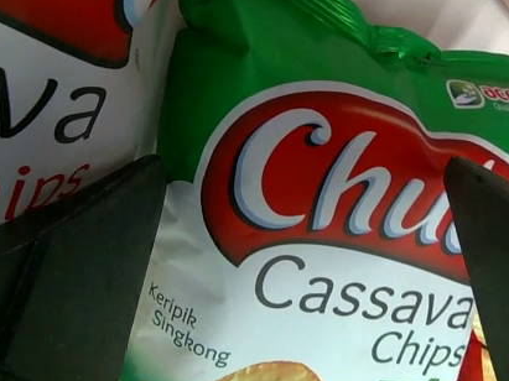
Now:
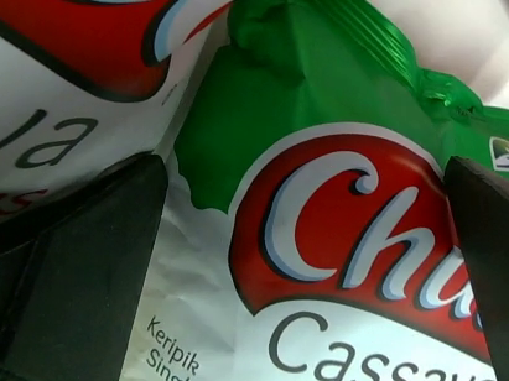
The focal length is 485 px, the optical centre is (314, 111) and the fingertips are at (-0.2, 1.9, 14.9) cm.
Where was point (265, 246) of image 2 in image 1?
[237, 204]
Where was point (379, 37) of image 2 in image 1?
[322, 2]
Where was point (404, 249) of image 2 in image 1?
[363, 188]
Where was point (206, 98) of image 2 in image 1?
[171, 83]
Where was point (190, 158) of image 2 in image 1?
[161, 139]
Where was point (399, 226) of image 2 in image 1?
[356, 169]
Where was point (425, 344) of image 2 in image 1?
[397, 269]
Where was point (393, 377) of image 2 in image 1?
[371, 301]
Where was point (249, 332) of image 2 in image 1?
[235, 281]
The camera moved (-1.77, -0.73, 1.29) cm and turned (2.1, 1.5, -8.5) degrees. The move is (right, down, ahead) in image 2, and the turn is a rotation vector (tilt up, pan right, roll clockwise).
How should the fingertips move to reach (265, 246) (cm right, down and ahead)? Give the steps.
Same point in image 1: (237, 204)
Lens distortion: small
Corrected for the turn = (237, 204) rotated by (-2.1, -1.5, 8.5) degrees = (209, 209)
Disparity in x = 209 - 265 = -56 px
Pixels from centre = 209 - 314 = -105 px
Depth = (focal length · move right - pixels from centre · move ahead) / disparity = (485 · (-1.77) - (-105) · 1.29) / (-56) = (-858.45 - (-135.45)) / (-56) = -723 / (-56) = 12.9 cm
Right of the camera = (x - centre x) · depth / focal length = (265 - 314) · 12.9 / 485 = -1.3 cm
Down from the camera = (y - centre y) · depth / focal length = (246 - 111) · 12.9 / 485 = 3.6 cm
Offset = (right, down, depth) - fingertips = (-1.3, 3.6, 12.9) - (-0.2, 1.9, 14.9) = (-1.1, 1.7, -2.0) cm
Would closing now pinch that exact spot? maybe
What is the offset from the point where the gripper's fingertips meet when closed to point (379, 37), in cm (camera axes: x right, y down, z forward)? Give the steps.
Same point in image 1: (322, 2)
Lens distortion: small
Corrected for the turn = (322, 2) rotated by (-2.1, -1.5, 8.5) degrees = (324, 22)
Disparity in x = 324 - 379 = -55 px
Pixels from centre = 324 - 314 = 10 px
Depth = (focal length · move right - pixels from centre · move ahead) / disparity = (485 · (-1.77) - 10 · 1.29) / (-55) = (-858.45 - 12.9) / (-55) = -871.35 / (-55) = 15.8 cm
Right of the camera = (x - centre x) · depth / focal length = (379 - 314) · 15.8 / 485 = 2.1 cm
Down from the camera = (y - centre y) · depth / focal length = (37 - 111) · 15.8 / 485 = -2.4 cm
Offset = (right, down, depth) - fingertips = (2.1, -2.4, 15.8) - (-0.2, 1.9, 14.9) = (2.3, -4.3, 0.9) cm
Would closing now pinch that exact spot? no
